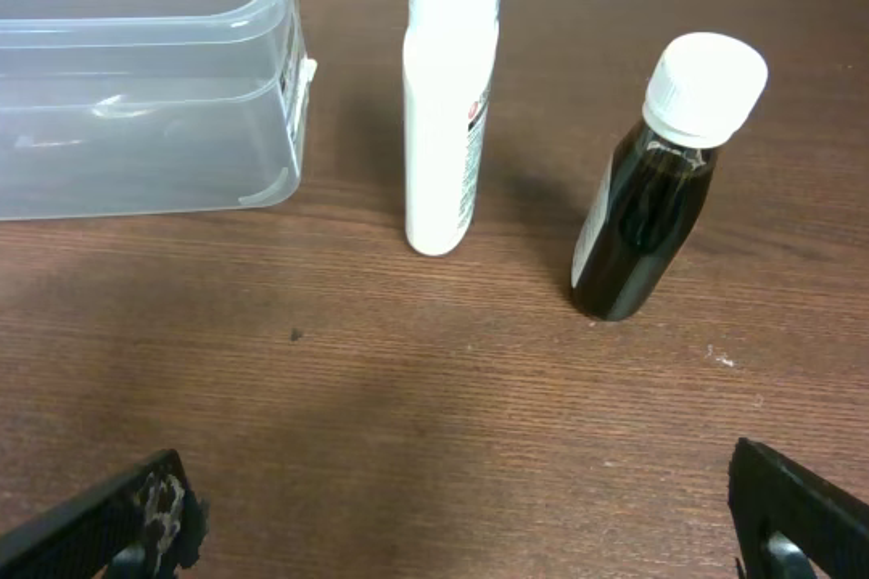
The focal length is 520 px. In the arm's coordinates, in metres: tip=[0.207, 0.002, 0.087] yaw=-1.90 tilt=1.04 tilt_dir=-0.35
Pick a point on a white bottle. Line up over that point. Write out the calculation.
White bottle: at (465, 49)
Where the gripper would land: (426, 559)
Gap right in the image ≈ 0.007 m
Gap up in the image ≈ 0.134 m
Image right, in the arm's axes = (cos(yaw), sin(yaw)) = (cos(-1.90), sin(-1.90)) = (-0.323, -0.946)
Image up, in the arm's axes = (-sin(yaw), cos(yaw)) = (0.946, -0.323)
Move = gap right × image right + gap up × image up = 0.007 × (-0.323, -0.946) + 0.134 × (0.946, -0.323) = (0.125, -0.050) m
Goal = tip + move = (0.207, 0.002) + (0.125, -0.050) = (0.332, -0.048) m
Length of the move = √(0.125² + (-0.050)²) = 0.135 m
Lined up before moving (within 0.02 m)? 0.135 ≥ 0.02, so no
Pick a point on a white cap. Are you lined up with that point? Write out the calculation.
White cap: at (708, 79)
Where the gripper would land: (426, 559)
Gap right in the image ≈ 0.076 m
Gap up in the image ≈ 0.109 m
Image right, in the arm's axes = (cos(yaw), sin(yaw)) = (cos(-1.90), sin(-1.90)) = (-0.323, -0.946)
Image up, in the arm's axes = (-sin(yaw), cos(yaw)) = (0.946, -0.323)
Move = gap right × image right + gap up × image up = 0.076 × (-0.323, -0.946) + 0.109 × (0.946, -0.323) = (0.079, -0.107) m
Goal = tip + move = (0.207, 0.002) + (0.079, -0.107) = (0.286, -0.105) m
Length of the move = √(0.079² + (-0.107)²) = 0.133 m
Lined up (within 0.02 m)? 0.133 ≥ 0.02, so no
